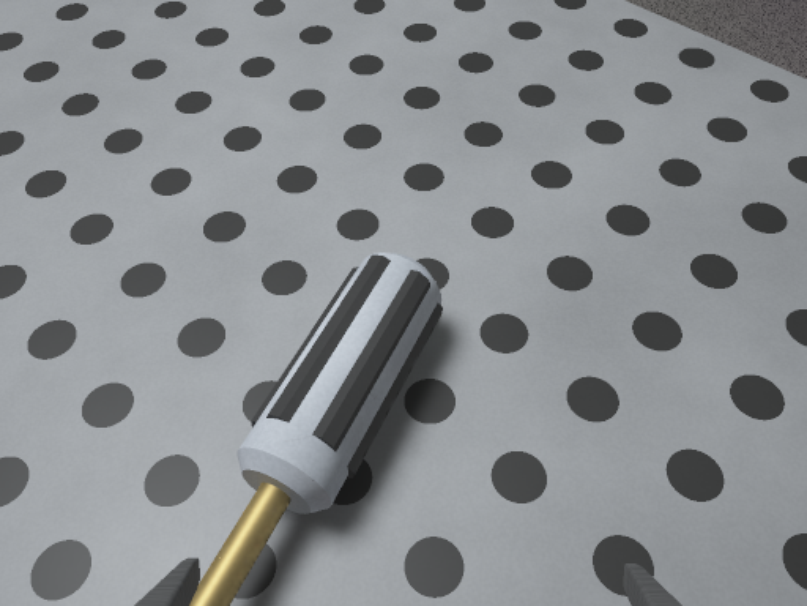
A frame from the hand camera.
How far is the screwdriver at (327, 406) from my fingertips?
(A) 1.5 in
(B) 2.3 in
A
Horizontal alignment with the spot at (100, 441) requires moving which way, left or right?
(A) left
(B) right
A
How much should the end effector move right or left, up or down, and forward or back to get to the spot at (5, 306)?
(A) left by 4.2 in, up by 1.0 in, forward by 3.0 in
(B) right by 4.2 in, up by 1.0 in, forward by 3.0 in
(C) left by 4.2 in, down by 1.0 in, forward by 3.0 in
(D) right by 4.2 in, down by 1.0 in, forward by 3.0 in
A
